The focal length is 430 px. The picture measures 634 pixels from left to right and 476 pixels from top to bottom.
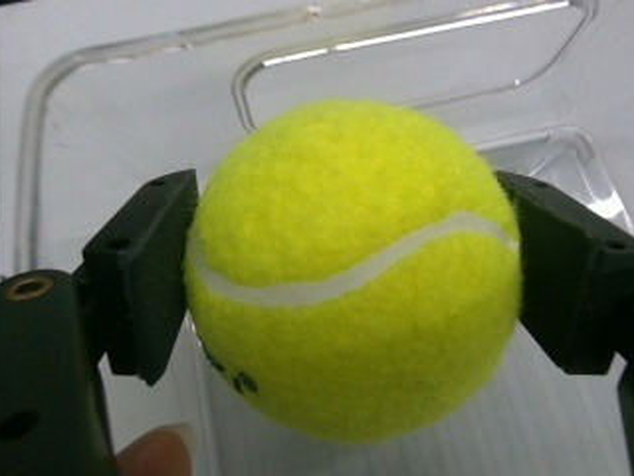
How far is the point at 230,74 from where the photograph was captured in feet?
0.558

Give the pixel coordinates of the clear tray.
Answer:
(44, 110)

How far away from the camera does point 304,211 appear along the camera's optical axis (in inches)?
2.83

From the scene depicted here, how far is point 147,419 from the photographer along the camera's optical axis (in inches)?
4.97

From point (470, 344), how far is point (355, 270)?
0.025 meters

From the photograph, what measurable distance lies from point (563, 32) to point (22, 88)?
0.718ft

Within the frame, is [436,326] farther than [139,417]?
No

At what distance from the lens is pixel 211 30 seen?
178mm

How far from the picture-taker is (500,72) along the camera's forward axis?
16.6 cm

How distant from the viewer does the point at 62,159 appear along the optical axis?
160 millimetres

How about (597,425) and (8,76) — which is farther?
(8,76)

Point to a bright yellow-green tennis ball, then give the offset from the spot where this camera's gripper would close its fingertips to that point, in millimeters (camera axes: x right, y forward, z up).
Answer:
(351, 268), offset (1, -39, -9)

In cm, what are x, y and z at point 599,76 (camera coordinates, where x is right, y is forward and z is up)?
(10.8, 16.4, 6.2)

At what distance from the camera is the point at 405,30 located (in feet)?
0.574

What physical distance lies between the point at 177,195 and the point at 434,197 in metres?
0.055

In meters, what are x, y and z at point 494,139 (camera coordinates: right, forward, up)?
(0.065, 0.157, 0.036)

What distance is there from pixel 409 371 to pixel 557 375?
0.278 ft

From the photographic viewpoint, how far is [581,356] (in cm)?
8.3

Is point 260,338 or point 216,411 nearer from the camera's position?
point 260,338
